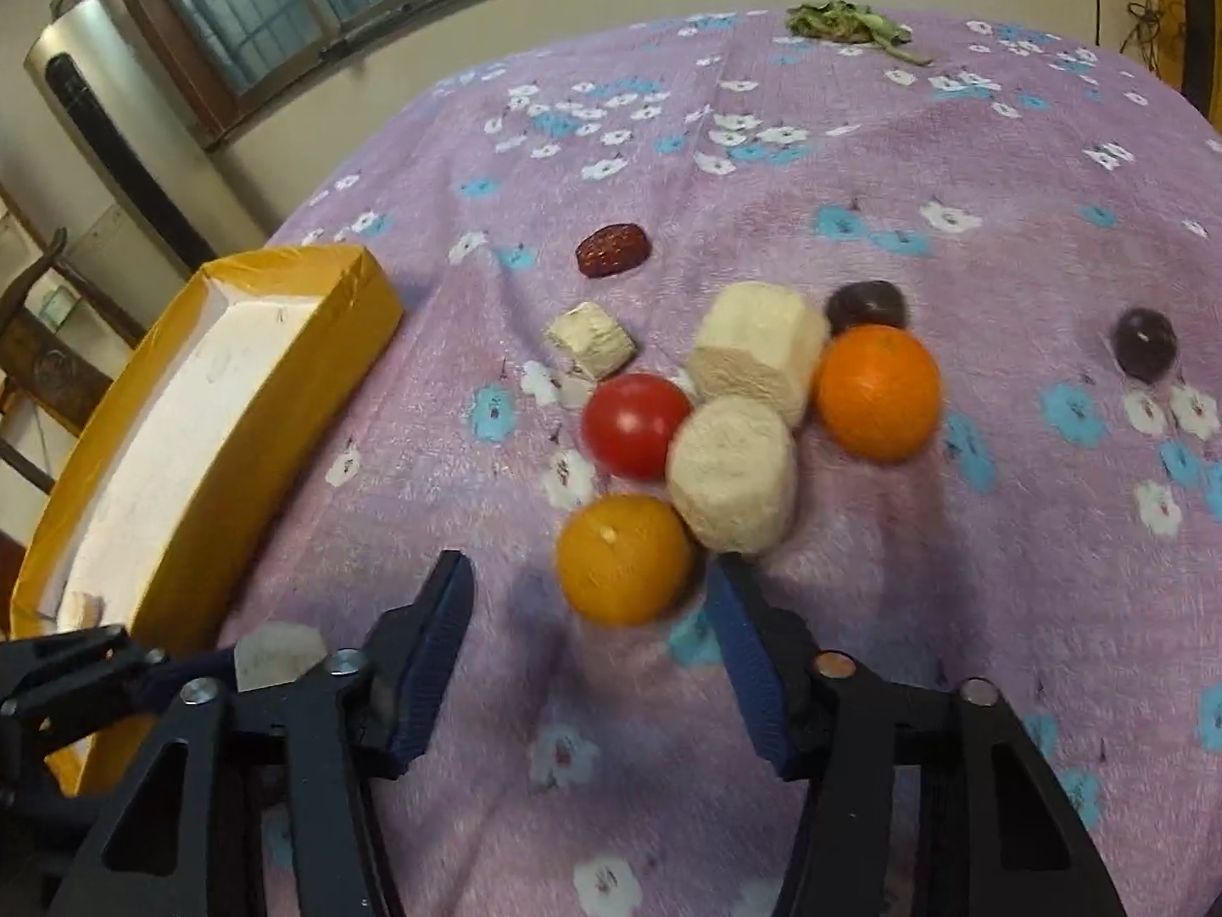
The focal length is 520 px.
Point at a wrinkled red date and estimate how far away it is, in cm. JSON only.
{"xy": [611, 250], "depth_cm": 19.5}
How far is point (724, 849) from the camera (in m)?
0.08
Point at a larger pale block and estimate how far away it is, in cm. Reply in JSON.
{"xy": [758, 349], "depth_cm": 12.1}
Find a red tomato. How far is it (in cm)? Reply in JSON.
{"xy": [634, 424], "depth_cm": 12.9}
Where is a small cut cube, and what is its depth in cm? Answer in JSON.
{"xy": [589, 340], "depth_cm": 15.9}
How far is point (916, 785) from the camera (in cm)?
7.7
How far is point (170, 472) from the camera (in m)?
0.24
